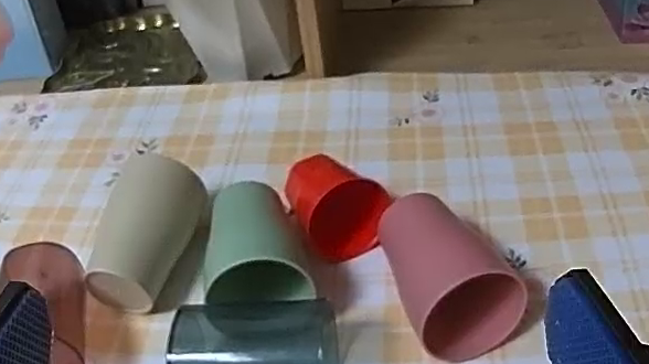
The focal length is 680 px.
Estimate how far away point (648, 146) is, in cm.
54.6
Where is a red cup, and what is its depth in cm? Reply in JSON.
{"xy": [338, 207], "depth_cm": 48.8}
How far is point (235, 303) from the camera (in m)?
0.40
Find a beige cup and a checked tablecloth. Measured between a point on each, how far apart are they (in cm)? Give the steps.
Beige cup: pixel (145, 229), depth ≈ 46.7 cm
Checked tablecloth: pixel (636, 218), depth ≈ 47.7 cm
Gap in the image plane ≈ 37.0 cm
Depth gap = 47.7 - 46.7 = 1.0 cm
Distance = sqrt(gap in the image plane^2 + depth gap^2) = sqrt(37.0^2 + 1.0^2) = 37.0 cm
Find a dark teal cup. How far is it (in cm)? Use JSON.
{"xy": [255, 359], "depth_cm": 35.9}
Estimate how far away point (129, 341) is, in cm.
45.0
